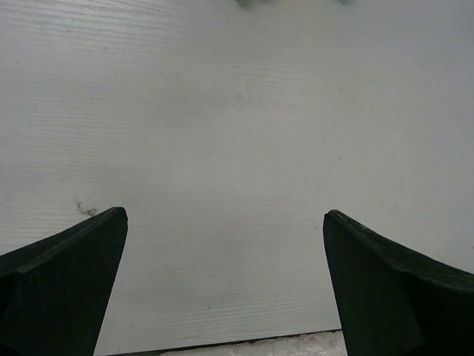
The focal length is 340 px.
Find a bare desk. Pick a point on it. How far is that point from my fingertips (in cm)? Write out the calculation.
Where the fingertips would meet: pixel (222, 215), depth: about 14.9 cm
Bare desk: pixel (221, 121), depth: about 29.0 cm
Ahead = object depth - fingertip depth = 29.0 - 14.9 = 14.1 cm
Right of the fingertips: about -0.6 cm
Down from the fingertips: about -6.5 cm
Straight-line distance = sqrt(ahead^2 + right^2 + down^2) = sqrt(14.1^2 + (-0.6)^2 + (-6.5)^2) = 15.5 cm
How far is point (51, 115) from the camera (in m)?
0.252
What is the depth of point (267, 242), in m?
0.327
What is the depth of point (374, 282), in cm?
9.5
